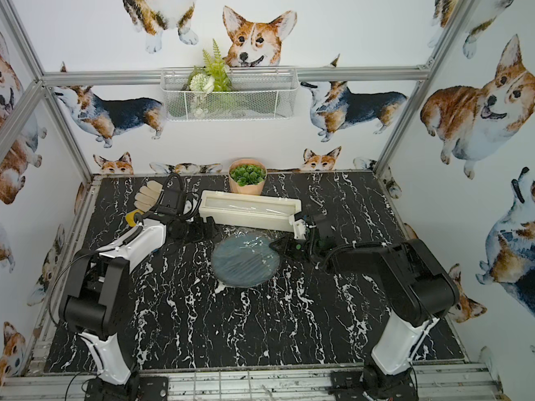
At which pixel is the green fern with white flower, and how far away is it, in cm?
(213, 75), 83.5 cm
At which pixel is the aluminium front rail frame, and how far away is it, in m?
(458, 392), 0.760 m
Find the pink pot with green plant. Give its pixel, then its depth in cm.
(247, 176), 103.4 cm
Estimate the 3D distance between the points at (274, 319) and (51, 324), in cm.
64.3
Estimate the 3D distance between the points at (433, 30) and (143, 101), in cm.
88.8
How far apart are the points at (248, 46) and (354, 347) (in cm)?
89.5
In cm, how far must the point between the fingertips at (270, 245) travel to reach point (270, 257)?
4.4
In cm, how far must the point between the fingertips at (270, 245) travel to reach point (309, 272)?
14.4
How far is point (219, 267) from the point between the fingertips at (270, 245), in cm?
17.9
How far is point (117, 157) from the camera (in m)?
1.204
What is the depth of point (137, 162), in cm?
124.2
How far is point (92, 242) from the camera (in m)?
1.047
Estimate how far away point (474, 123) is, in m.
0.825
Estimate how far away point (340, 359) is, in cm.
80.4
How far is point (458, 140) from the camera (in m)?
0.877
